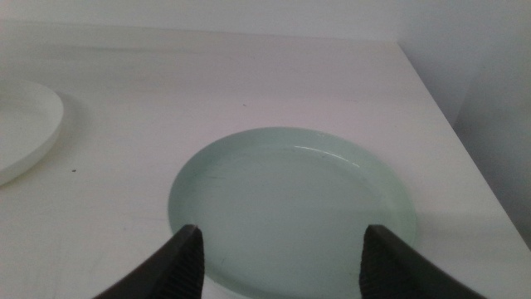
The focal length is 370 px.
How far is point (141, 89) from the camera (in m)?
0.448
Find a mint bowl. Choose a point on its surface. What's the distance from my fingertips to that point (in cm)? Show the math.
Where the fingertips would meet: at (286, 248), depth ≈ 11.9 cm
Mint bowl: at (290, 199), depth ≈ 31.4 cm
Ahead = object depth − fingertip depth = 31.4 − 11.9 = 19.5 cm
Right of the fingertips ≈ 1.4 cm
Down from the fingertips ≈ 1.1 cm
Total distance = √(ahead² + right² + down²) = √(19.5² + 1.4² + 1.1²) = 19.6 cm
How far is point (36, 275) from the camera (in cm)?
25.0
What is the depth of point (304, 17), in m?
0.584
